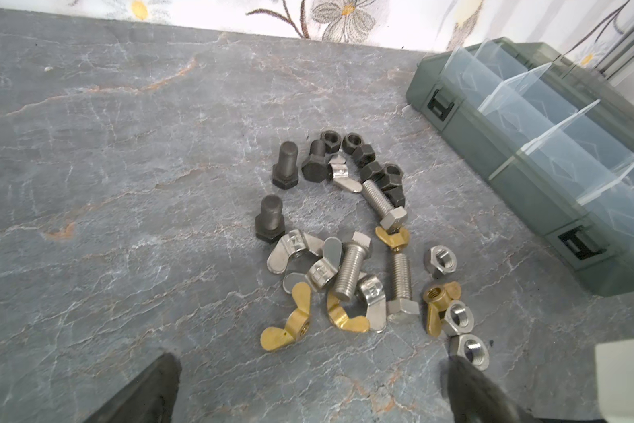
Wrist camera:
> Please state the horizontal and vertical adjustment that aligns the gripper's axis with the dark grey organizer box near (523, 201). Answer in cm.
right 22.5, then down 2.9
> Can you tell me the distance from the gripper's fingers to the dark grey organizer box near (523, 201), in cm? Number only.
29.9
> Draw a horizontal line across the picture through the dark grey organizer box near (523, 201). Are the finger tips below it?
yes
